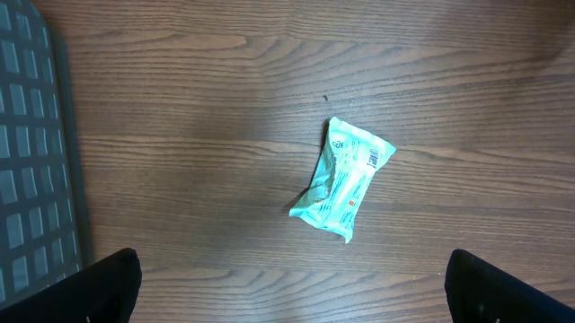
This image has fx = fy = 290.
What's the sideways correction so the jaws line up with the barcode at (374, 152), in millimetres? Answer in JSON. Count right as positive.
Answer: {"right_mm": 96}
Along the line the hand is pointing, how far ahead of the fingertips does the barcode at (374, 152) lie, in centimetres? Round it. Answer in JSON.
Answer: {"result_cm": 23}
